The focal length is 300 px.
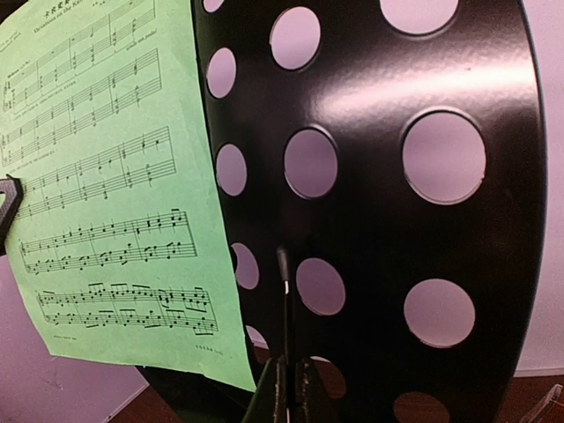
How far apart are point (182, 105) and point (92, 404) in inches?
33.50

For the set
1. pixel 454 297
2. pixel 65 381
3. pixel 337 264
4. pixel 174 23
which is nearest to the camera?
pixel 454 297

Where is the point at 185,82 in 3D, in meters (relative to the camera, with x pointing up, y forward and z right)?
(0.061, 0.128, -0.048)

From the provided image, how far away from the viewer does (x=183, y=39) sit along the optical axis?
0.124 metres

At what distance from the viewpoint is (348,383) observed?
0.309 feet

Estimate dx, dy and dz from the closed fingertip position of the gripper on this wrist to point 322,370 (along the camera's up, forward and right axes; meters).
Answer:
(-0.006, 0.009, 0.012)

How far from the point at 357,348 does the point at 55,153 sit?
0.653 ft

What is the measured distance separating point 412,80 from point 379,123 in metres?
0.014

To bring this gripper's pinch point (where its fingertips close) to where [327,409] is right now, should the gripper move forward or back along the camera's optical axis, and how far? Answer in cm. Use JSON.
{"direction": "back", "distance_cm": 3.2}

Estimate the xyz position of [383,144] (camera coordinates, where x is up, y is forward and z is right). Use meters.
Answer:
(0.016, 0.071, 0.024)

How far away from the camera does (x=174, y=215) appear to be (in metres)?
0.142

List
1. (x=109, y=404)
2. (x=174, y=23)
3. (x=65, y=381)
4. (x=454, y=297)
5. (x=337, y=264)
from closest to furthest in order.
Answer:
1. (x=454, y=297)
2. (x=337, y=264)
3. (x=174, y=23)
4. (x=65, y=381)
5. (x=109, y=404)

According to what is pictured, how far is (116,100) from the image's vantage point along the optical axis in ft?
0.447

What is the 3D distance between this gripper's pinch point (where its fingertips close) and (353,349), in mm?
22

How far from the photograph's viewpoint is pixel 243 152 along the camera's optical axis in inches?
4.35

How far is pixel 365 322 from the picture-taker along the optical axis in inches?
3.32

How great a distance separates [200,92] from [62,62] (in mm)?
111

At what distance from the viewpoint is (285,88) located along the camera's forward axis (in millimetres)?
90

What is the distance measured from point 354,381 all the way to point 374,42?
106 millimetres

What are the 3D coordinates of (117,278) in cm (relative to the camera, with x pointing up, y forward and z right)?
(-4.1, 15.8, -10.2)

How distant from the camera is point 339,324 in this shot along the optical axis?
92mm

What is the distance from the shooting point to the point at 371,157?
0.242 ft

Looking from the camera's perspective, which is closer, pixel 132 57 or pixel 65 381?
pixel 132 57

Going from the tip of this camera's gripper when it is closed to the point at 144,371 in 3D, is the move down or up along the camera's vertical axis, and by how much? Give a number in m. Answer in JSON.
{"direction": "down", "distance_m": 0.069}

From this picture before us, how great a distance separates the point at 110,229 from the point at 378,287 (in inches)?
5.70

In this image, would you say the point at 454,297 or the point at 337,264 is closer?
the point at 454,297

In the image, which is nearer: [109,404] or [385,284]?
[385,284]
